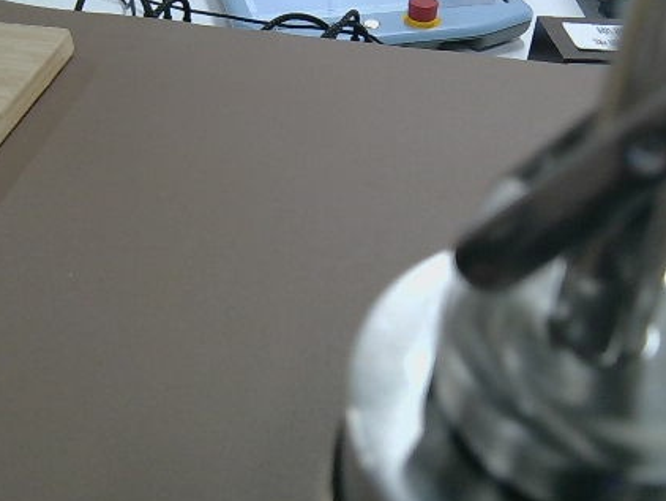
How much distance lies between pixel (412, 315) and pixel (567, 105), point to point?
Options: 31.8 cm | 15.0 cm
31.8 cm

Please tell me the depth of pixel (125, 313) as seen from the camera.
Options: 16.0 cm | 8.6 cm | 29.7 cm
29.7 cm

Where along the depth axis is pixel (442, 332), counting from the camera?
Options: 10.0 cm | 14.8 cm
14.8 cm

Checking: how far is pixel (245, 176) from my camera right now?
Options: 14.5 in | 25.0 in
14.5 in

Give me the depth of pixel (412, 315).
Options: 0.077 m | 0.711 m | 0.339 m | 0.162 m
0.162 m

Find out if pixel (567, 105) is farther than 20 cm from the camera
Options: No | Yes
Yes

